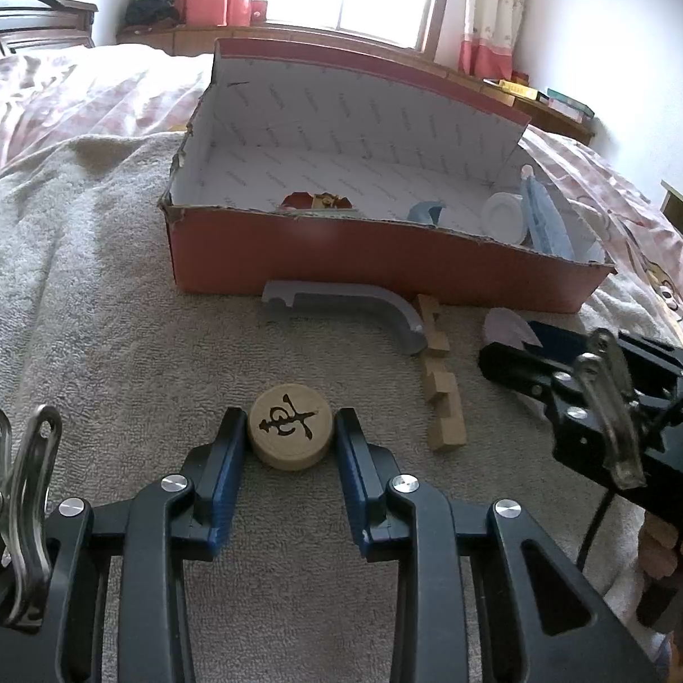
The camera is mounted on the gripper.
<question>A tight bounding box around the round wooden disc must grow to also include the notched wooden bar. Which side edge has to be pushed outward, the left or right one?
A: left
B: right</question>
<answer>B</answer>
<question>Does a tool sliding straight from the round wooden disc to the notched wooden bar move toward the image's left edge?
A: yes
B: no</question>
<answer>B</answer>
